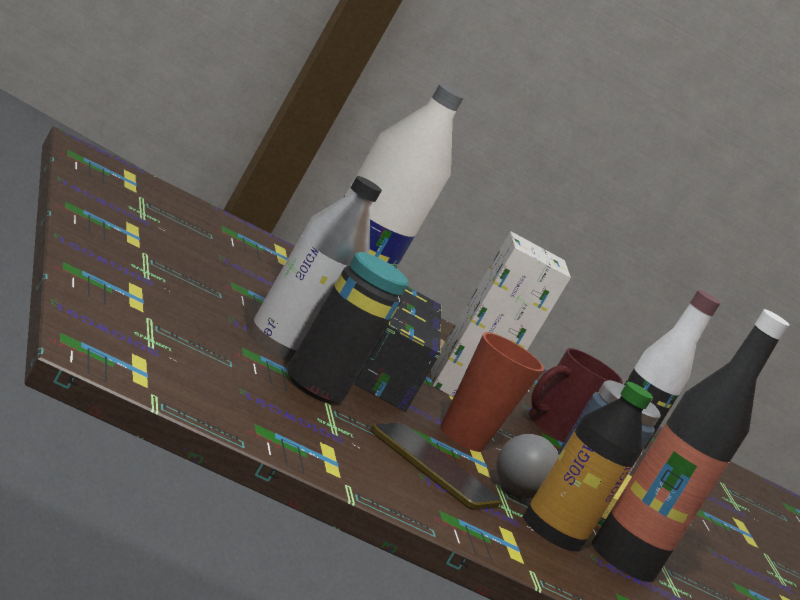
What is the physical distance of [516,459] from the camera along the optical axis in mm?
2386

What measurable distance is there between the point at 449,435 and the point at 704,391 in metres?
0.292

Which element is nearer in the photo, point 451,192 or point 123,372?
point 123,372

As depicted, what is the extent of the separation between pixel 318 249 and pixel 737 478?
2.710 feet

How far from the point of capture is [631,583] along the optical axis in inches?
92.85

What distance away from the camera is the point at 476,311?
2599mm

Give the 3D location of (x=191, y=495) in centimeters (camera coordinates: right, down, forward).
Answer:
(-36.8, 34.5, 410.1)

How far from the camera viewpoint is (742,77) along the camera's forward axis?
572.7 centimetres

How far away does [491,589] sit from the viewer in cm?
218.9

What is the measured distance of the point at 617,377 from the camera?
8.944ft

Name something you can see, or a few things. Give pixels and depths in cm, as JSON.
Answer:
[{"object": "box", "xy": [404, 351], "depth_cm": 246.1}, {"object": "jar", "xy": [347, 328], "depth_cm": 233.4}]

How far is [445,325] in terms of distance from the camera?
2893 mm

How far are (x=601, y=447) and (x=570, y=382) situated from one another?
0.372 metres

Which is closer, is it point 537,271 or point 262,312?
point 262,312

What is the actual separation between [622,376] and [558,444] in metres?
3.272

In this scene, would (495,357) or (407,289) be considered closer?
(495,357)

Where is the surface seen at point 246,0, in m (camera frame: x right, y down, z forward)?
(-0.381, -0.744, 5.777)

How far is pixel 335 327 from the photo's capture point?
2.337 m
